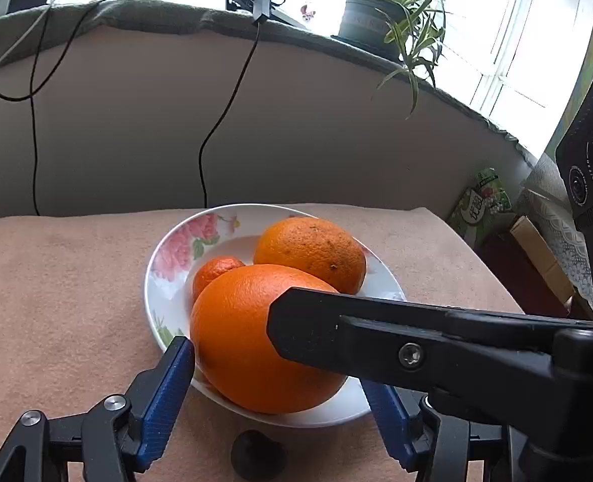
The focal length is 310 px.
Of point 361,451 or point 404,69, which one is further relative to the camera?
point 404,69

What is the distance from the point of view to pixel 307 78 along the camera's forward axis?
38.7 centimetres

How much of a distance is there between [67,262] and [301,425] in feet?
0.64

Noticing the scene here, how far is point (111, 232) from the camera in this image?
222 mm

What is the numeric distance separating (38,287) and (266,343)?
0.18 meters

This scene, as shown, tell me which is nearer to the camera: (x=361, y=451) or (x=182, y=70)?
(x=361, y=451)

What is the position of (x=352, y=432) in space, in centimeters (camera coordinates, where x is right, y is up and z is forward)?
(3.5, -11.2, 15.5)

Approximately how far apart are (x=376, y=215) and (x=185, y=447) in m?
0.33

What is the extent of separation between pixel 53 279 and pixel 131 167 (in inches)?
8.67

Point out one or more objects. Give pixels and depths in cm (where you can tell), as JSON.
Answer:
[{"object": "big orange", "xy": [242, 344], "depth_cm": 10.0}, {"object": "cloth", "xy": [31, 304], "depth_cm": 14.4}, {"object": "floral plate", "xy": [166, 279], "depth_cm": 17.4}, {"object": "mandarin", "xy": [214, 274]}]

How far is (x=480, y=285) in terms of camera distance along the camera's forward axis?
336mm

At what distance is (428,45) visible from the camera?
12.05 inches

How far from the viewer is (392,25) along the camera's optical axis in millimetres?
334

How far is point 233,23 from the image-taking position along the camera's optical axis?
297 millimetres

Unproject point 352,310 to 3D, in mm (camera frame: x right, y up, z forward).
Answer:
(13, -15, 67)

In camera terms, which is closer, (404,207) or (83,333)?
(83,333)

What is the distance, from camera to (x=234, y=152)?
16.03 inches

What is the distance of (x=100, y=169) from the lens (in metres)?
0.33
